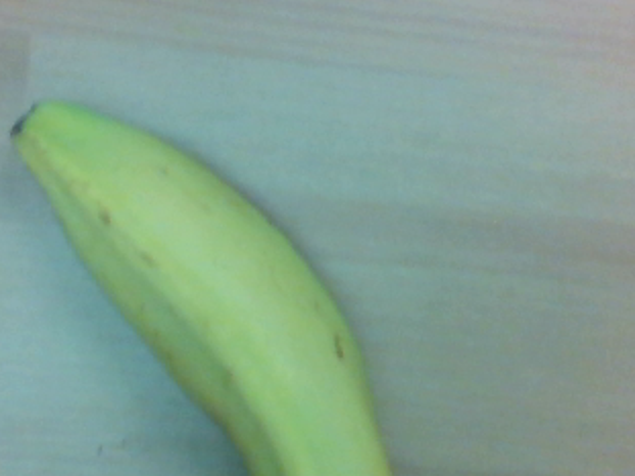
Input: Tell me the distance from the viewpoint to the point at (182, 99). Give it in centimetres. Leave out the unit.
Output: 28
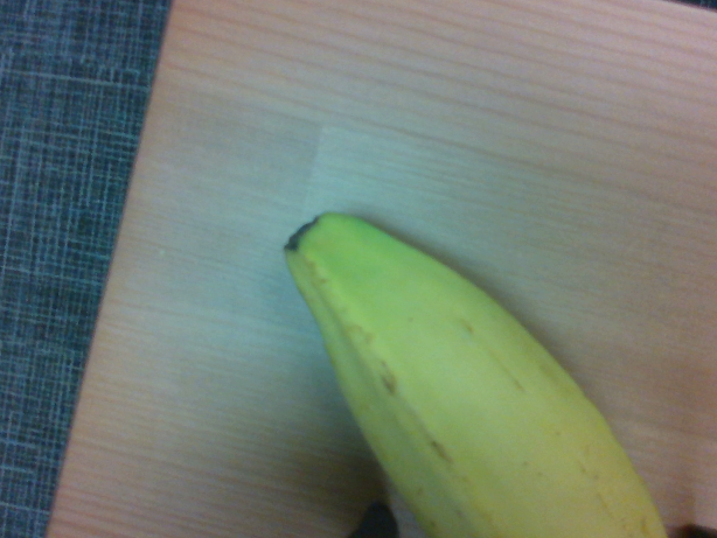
Input: Tell me the distance from the viewpoint to the point at (40, 406). Give it in centimetres. Leave out the unit.
Output: 64
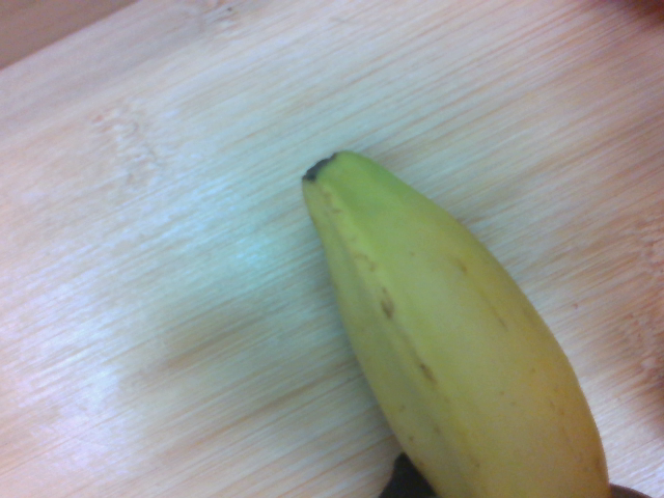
Input: Tell me the distance from the viewpoint to the point at (291, 28). Give it in centimetres. Leave out the unit.
Output: 29
